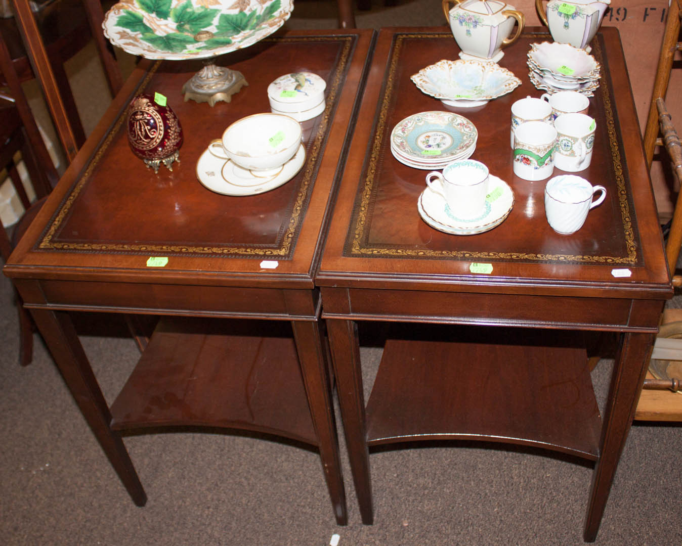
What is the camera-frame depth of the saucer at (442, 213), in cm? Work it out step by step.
Opposite edges: (419, 215), (513, 196)
True size parallel to the image plane ≈ 15.7 cm
Size in pixels = √((513 - 419)² + (215 - 196)²) = 96 px
Focal length ≈ 680 px
Depth = focal length × true size / size in pixels = 680 × 15.7 / 96 = 111.2 cm
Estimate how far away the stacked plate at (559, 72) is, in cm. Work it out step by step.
Opposite edges: (528, 66), (600, 66)
True size parallel to the image plane ≈ 14.9 cm
Size in pixels = 600 - 528 = 72 px
Depth = focal length × true size / size in pixels = 680 × 14.9 / 72 = 140.7 cm
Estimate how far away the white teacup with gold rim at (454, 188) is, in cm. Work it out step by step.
Opposite edges: (425, 180), (488, 180)
True size parallel to the image plane ≈ 10.3 cm
Size in pixels = 488 - 425 = 63 px
Depth = focal length × true size / size in pixels = 680 × 10.3 / 63 = 111.2 cm
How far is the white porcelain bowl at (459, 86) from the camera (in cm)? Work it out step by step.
Opposite edges: (412, 81), (521, 82)
True size parallel to the image plane ≈ 23.0 cm
Size in pixels = √((521 - 412)² + (82 - 81)²) = 109 px
Depth = focal length × true size / size in pixels = 680 × 23.0 / 109 = 143.5 cm
